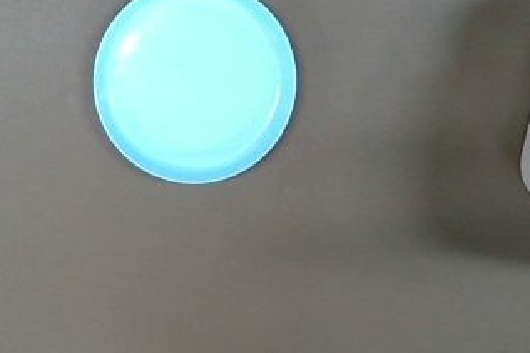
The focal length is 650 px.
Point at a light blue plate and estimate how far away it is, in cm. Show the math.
Position in the image: (193, 62)
Endpoints: (94, 81), (295, 81)
Size in the image = 295 − 94 = 201 px
True size ≈ 18.5 cm
Distance = focal length × true size / size in the image = 650 × 18.5 / 201 = 59.8 cm
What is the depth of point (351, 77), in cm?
60.8
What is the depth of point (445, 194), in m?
0.624
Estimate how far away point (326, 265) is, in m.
0.639
